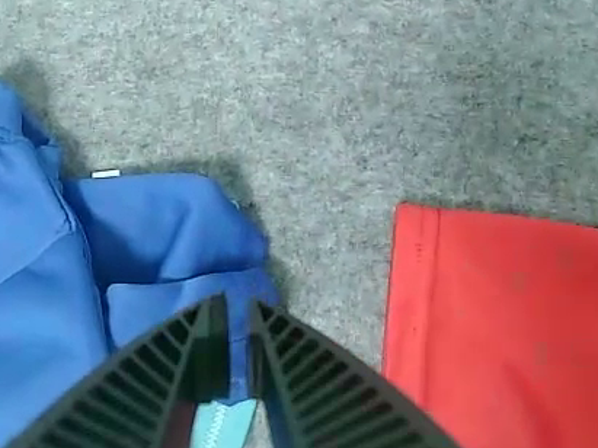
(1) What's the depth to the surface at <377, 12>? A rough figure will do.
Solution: Roughly 0.26m.
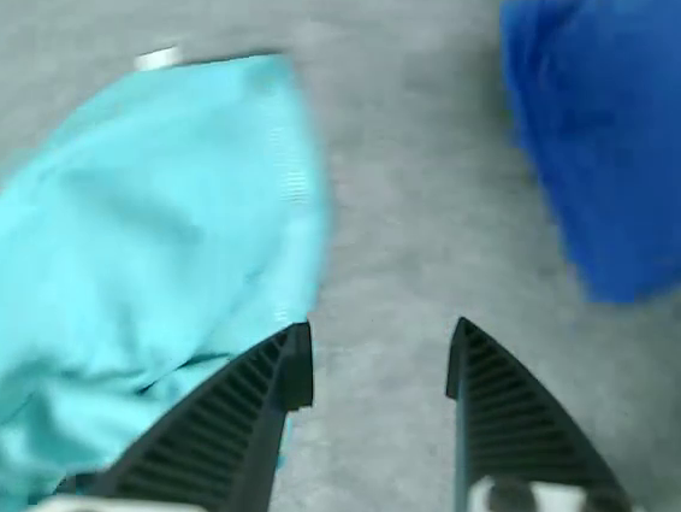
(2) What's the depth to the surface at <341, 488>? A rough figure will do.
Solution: Roughly 0.27m.
